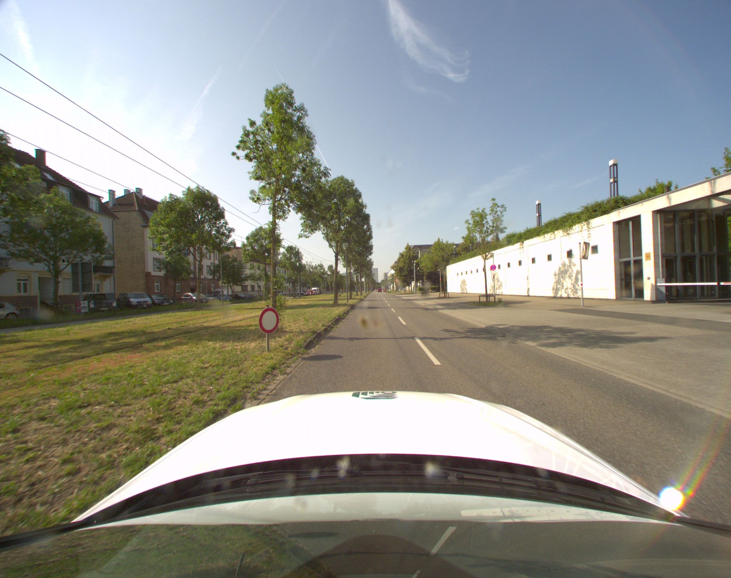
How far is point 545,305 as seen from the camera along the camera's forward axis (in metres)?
16.8

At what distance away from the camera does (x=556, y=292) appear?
2286cm

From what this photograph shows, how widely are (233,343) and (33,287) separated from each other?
1473 inches

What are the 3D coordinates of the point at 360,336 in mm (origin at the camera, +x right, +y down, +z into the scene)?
(-329, 1527, 8687)

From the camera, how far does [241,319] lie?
43.8 feet

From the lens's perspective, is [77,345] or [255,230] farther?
[255,230]

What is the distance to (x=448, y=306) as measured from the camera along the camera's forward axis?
20715mm

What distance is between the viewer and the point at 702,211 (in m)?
15.0

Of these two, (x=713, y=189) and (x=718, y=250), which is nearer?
(x=713, y=189)

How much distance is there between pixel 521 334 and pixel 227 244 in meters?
24.1

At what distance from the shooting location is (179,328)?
10580 mm

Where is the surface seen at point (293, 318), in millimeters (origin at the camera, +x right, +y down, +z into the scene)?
(-3368, 1349, 11901)

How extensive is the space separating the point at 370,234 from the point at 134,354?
19.4 metres

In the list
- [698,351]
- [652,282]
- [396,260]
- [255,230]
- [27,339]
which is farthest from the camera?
[396,260]

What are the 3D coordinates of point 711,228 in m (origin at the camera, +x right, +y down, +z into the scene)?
(18.24, -3.10, 14.64)

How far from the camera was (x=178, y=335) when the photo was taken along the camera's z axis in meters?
8.99

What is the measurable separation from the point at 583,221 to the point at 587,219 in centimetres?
33

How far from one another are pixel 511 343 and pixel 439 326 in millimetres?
3499

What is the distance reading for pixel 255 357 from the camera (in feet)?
18.5

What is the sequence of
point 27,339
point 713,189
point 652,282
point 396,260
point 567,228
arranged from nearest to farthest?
point 27,339 < point 713,189 < point 652,282 < point 567,228 < point 396,260

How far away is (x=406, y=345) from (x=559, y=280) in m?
21.2

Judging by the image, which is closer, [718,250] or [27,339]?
[27,339]

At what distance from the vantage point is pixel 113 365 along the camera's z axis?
5.13 metres
